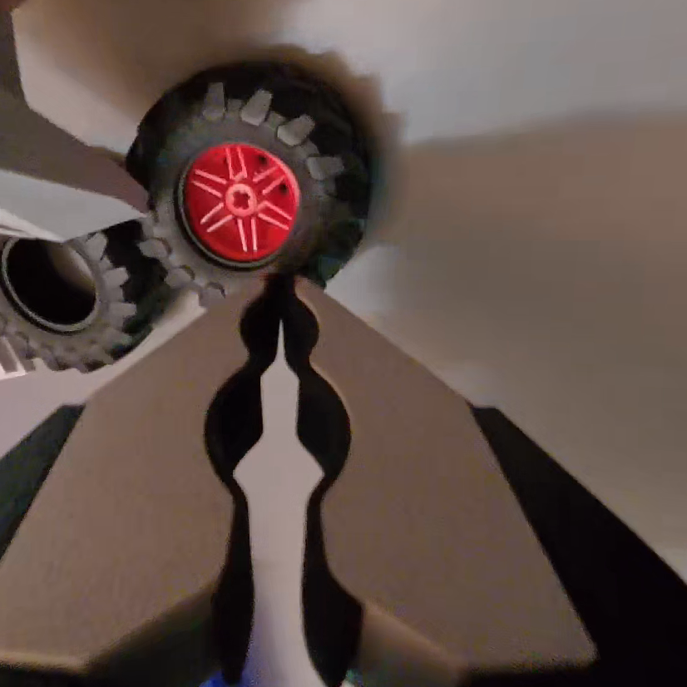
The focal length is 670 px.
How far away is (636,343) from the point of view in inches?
6.74

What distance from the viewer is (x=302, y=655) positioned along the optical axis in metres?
0.265

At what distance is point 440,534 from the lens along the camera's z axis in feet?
0.258

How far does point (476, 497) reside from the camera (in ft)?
0.276

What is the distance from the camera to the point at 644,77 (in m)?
0.142

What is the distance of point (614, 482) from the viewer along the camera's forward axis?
0.634 ft

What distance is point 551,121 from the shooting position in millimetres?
149

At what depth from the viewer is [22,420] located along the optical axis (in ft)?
0.751

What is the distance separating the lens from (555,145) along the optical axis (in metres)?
0.151
